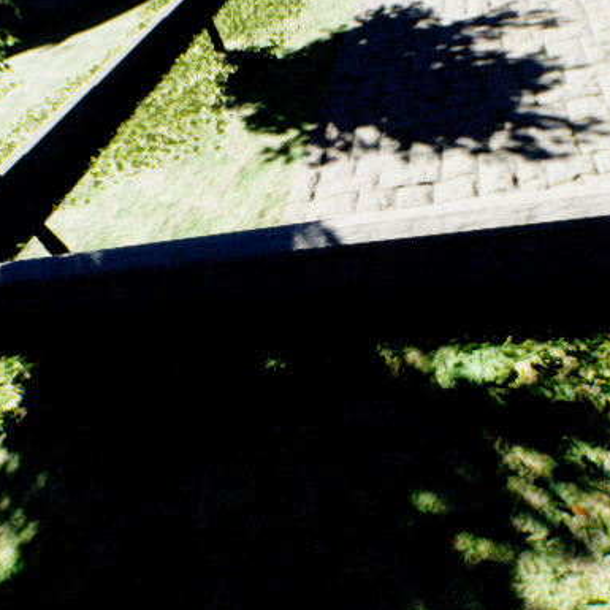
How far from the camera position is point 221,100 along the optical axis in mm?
9175

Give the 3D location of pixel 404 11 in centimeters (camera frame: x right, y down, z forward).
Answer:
(191, -563, 926)

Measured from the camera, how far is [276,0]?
1267 centimetres

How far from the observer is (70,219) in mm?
7897

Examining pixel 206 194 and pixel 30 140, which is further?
pixel 30 140

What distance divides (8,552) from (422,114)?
6.41 m

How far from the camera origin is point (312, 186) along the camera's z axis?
6.26m

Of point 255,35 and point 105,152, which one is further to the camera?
point 255,35

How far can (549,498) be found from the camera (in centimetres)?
319

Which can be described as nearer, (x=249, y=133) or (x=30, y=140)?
(x=249, y=133)

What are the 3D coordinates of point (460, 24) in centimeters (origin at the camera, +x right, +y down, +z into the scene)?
(257, -467, 807)

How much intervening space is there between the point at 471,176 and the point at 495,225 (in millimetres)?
1905

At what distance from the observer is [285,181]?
258 inches

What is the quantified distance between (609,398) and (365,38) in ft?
25.9

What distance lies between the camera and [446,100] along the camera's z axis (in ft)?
21.7

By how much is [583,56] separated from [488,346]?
464 cm

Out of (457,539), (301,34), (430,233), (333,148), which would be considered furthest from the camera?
(301,34)

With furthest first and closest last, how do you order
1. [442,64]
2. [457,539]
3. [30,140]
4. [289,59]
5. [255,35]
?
[255,35], [289,59], [30,140], [442,64], [457,539]

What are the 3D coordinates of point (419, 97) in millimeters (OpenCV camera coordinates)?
(1594, -2930, 6897)

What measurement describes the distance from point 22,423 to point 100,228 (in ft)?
10.6

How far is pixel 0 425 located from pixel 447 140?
5.79 metres

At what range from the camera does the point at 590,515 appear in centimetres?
306

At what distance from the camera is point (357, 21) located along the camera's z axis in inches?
384
